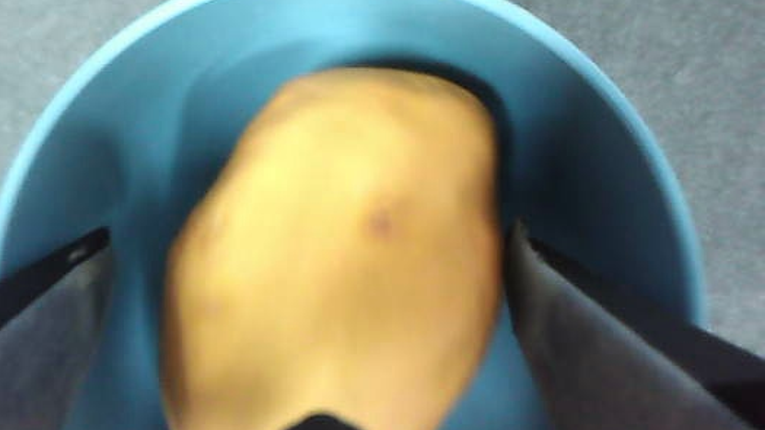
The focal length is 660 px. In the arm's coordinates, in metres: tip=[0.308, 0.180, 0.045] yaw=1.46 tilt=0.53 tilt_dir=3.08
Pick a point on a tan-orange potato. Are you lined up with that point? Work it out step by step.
Tan-orange potato: pixel (334, 267)
Where the gripper would land: (310, 245)
Offset right in the picture: about 0.005 m
Offset up in the picture: about -0.003 m
Picture right, in the arm's axes = (cos(yaw), sin(yaw)) = (cos(1.46), sin(1.46)) = (0.111, 0.994)
Picture up, in the arm's axes = (-sin(yaw), cos(yaw)) = (-0.994, 0.111)
Move = offset right * picture right + offset up * picture up = 0.005 * (0.111, 0.994) + (-0.003) * (-0.994, 0.111) = (0.004, 0.005) m
Target = tip + move = (0.308, 0.180) + (0.004, 0.005) = (0.312, 0.185) m
Distance to move = sqrt(0.004^2 + 0.005^2) = 0.006 m
Lined up (within 0.02 m)? 0.006 < 0.02, so yes
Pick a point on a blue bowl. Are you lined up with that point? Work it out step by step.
Blue bowl: pixel (126, 108)
Where the gripper would land: (310, 245)
Offset right in the picture: about -0.036 m
Offset up in the picture: about 0.026 m
Picture right, in the arm's axes = (cos(yaw), sin(yaw)) = (cos(1.46), sin(1.46)) = (0.111, 0.994)
Picture up, in the arm's axes = (-sin(yaw), cos(yaw)) = (-0.994, 0.111)
Move = offset right * picture right + offset up * picture up = -0.036 * (0.111, 0.994) + 0.026 * (-0.994, 0.111) = (-0.030, -0.033) m
Target = tip + move = (0.308, 0.180) + (-0.030, -0.033) = (0.278, 0.147) m
Distance to move = sqrt((-0.030)^2 + (-0.033)^2) = 0.045 m
Lined up (within 0.02 m)? 0.045 >= 0.02, so no
